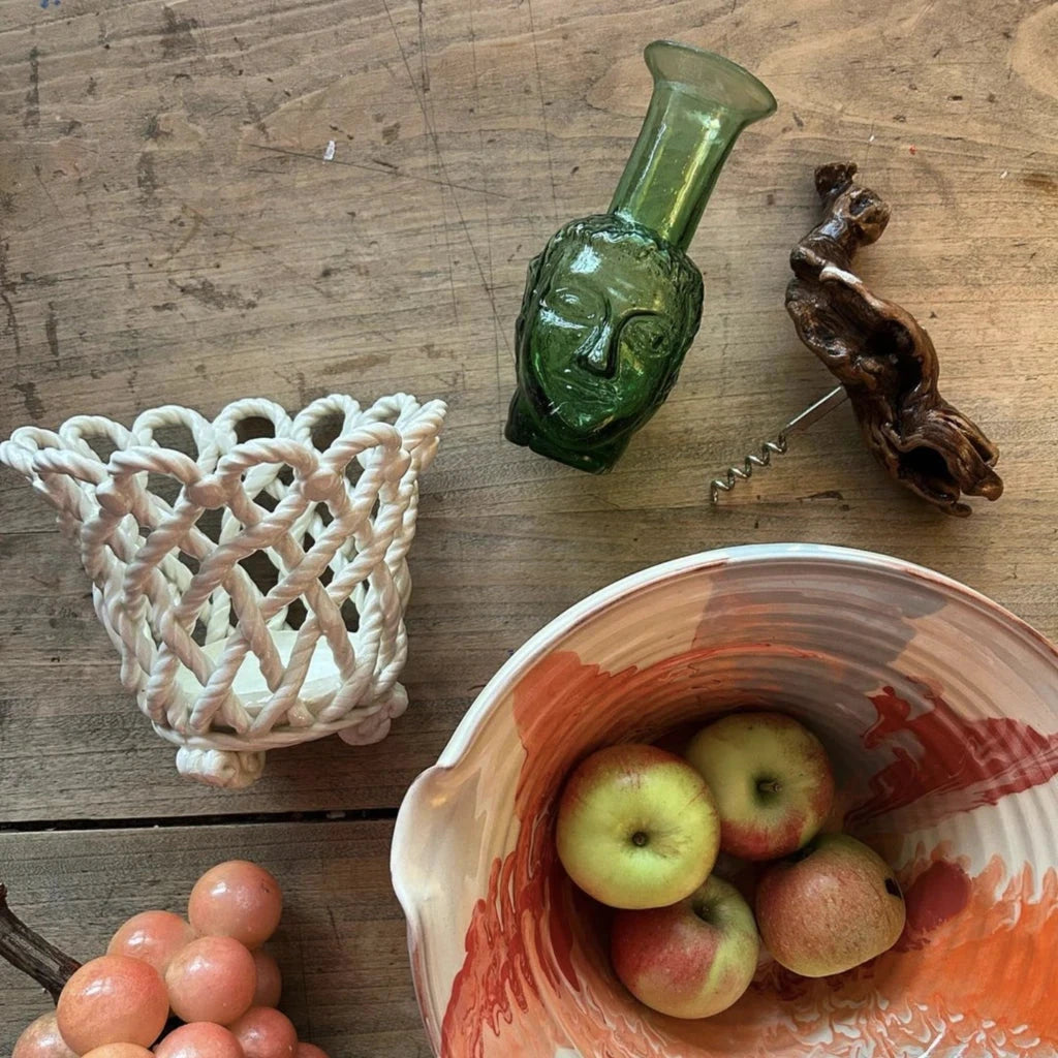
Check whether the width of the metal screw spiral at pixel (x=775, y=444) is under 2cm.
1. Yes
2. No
1
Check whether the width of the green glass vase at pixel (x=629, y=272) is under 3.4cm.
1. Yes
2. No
2
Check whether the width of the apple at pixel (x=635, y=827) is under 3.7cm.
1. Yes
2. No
2
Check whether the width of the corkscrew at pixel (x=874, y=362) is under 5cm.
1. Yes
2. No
2
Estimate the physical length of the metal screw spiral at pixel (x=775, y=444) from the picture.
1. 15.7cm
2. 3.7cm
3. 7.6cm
3
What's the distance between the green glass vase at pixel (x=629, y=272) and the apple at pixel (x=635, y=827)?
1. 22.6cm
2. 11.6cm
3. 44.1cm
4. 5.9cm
1
